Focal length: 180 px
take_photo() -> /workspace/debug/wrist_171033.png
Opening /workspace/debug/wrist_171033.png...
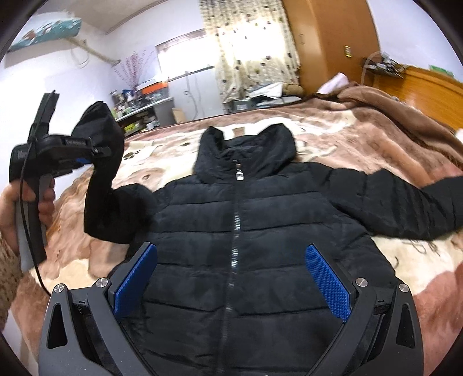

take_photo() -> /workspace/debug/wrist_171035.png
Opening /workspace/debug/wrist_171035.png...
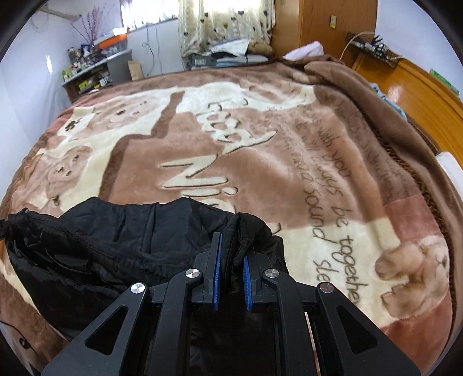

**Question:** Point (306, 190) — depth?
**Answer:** about 33.5cm

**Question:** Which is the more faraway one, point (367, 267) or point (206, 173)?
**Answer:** point (206, 173)

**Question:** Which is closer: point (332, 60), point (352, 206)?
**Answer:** point (352, 206)

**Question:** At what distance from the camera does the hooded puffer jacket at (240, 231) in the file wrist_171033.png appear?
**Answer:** about 31.4cm

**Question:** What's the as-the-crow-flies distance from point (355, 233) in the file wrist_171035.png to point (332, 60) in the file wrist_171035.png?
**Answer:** about 75.2cm

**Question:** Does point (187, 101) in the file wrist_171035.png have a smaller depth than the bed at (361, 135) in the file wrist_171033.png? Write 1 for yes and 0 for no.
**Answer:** 0

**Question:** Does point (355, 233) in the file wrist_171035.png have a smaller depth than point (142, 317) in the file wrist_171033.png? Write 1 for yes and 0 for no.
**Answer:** 0

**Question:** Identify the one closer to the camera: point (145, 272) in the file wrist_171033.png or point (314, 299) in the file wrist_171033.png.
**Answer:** point (145, 272) in the file wrist_171033.png

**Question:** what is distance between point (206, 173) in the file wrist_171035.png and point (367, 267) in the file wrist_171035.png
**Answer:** about 40.5cm

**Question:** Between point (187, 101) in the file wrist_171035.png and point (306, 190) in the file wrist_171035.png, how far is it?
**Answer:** about 55.9cm

